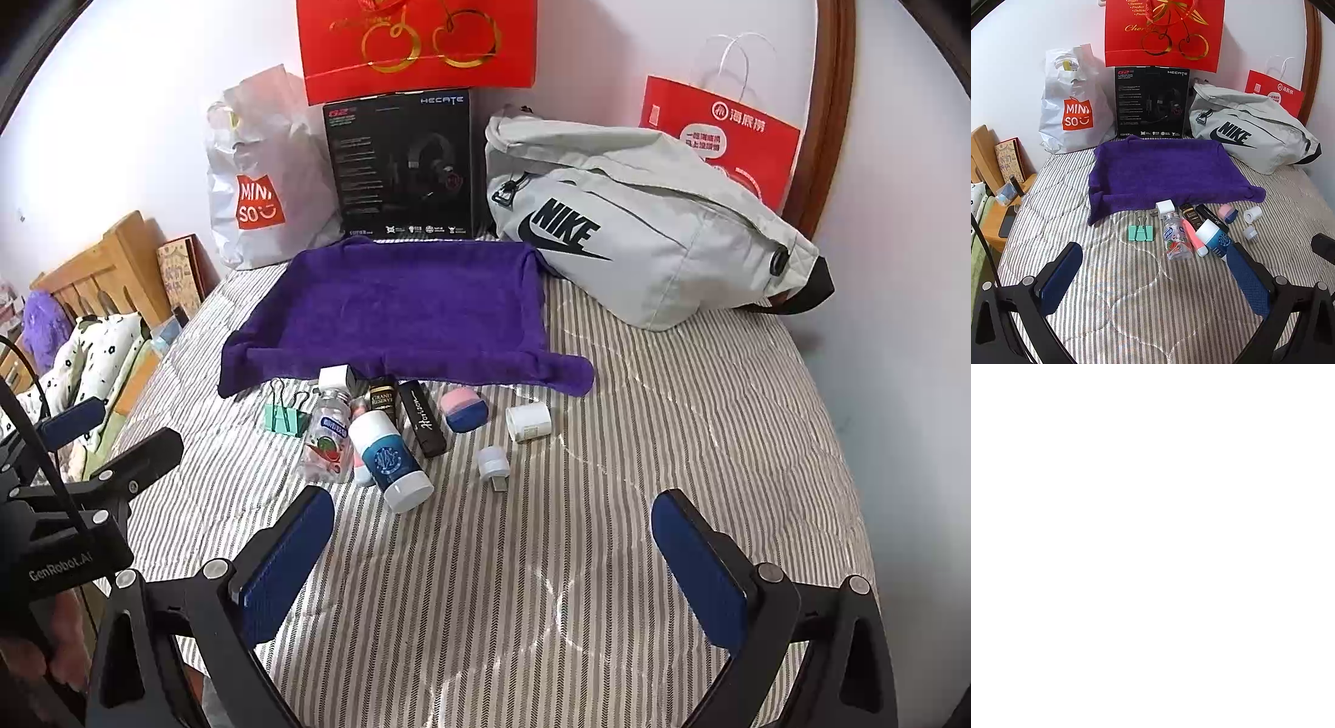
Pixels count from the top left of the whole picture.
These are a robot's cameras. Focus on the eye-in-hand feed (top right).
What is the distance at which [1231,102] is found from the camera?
0.429m

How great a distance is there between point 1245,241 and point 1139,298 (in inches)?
8.56

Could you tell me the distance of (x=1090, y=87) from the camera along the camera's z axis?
357mm

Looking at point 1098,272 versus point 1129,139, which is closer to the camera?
point 1098,272

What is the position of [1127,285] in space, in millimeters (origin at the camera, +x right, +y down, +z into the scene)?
(-39, 154, 220)

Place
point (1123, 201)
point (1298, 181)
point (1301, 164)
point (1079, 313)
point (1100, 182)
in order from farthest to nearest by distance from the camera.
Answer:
point (1301, 164), point (1298, 181), point (1100, 182), point (1123, 201), point (1079, 313)

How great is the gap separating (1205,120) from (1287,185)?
1.061 ft

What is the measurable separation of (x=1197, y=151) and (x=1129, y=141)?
19.0cm

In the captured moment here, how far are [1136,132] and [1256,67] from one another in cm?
52.5

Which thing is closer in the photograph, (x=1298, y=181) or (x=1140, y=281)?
(x=1140, y=281)

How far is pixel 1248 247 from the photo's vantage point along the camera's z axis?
0.267m

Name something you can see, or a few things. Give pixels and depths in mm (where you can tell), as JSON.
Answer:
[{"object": "white Miniso bag", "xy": [1073, 109], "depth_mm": 386}, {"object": "white charger cube", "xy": [1164, 207], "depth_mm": 306}, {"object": "black headset box", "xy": [1152, 103], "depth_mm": 473}, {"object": "green binder clip", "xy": [1141, 232], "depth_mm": 281}, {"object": "purple towel", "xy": [1166, 170], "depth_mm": 417}, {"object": "clear bottle", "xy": [1177, 238]}]

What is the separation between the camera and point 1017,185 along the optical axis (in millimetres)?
553

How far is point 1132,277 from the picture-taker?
9.07 inches

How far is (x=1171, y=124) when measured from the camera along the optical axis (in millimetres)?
524

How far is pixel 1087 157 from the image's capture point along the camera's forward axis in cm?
47.0

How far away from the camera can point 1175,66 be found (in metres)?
0.393

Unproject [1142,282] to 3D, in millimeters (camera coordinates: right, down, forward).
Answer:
(-16, 149, 226)
